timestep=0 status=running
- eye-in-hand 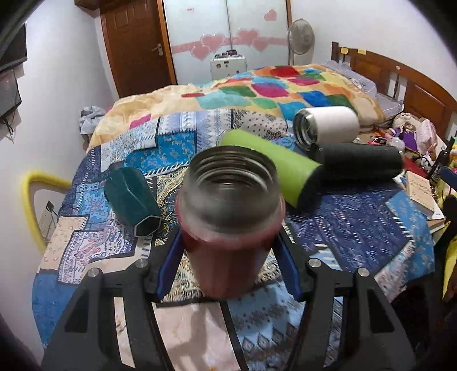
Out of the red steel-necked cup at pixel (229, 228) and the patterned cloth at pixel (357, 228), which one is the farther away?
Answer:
patterned cloth
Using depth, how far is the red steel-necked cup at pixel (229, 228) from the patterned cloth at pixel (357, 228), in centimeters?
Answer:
20.2
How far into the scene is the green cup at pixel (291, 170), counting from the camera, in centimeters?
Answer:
19.9
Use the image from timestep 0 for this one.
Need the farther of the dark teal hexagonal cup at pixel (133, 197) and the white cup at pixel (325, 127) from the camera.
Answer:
white cup
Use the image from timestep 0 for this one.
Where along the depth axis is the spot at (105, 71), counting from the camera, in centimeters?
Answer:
168.4
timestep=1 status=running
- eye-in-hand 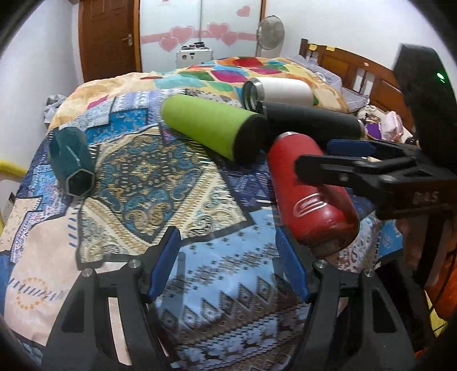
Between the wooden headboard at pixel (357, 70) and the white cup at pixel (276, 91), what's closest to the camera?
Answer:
white cup
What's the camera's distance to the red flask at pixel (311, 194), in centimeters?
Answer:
11.0
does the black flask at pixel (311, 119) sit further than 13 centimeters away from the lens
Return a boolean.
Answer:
True
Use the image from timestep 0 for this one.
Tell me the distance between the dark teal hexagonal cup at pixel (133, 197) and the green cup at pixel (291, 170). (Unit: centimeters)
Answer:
20.0
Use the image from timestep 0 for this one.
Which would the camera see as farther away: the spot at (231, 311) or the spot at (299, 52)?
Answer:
spot at (299, 52)
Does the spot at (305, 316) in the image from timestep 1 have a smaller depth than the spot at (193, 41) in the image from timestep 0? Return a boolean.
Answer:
True
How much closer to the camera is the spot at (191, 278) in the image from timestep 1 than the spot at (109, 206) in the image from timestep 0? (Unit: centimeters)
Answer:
29.5
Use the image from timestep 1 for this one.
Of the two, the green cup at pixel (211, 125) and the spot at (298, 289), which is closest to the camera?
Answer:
spot at (298, 289)
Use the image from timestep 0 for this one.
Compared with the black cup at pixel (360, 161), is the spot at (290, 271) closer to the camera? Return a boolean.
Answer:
True
